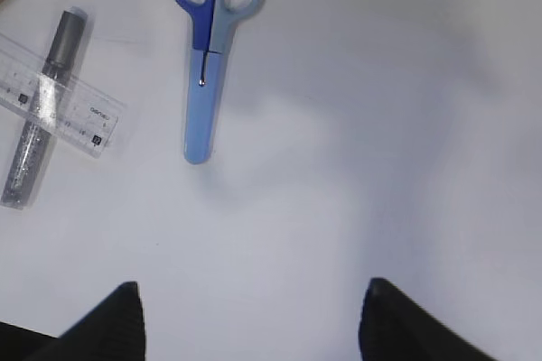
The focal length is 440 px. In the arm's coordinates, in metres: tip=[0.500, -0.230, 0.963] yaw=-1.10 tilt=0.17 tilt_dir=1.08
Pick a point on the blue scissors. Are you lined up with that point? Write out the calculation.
Blue scissors: pixel (206, 73)
Spot straight below the gripper: (271, 165)
Gap right in the picture ≈ -0.040 m
Gap up in the picture ≈ 0.055 m
Picture right, in the arm's axes = (cos(yaw), sin(yaw)) = (cos(-1.10), sin(-1.10)) = (0.454, -0.891)
Picture up, in the arm's axes = (-sin(yaw), cos(yaw)) = (0.891, 0.454)
Move = gap right × picture right + gap up × picture up = -0.040 × (0.454, -0.891) + 0.055 × (0.891, 0.454) = (0.031, 0.061) m
Goal = tip + move = (0.500, -0.230) + (0.031, 0.061) = (0.531, -0.169) m
Distance to move = √(0.031² + 0.061²) = 0.068 m
Lined up (within 0.02 m)? 0.068 ≥ 0.02, so no
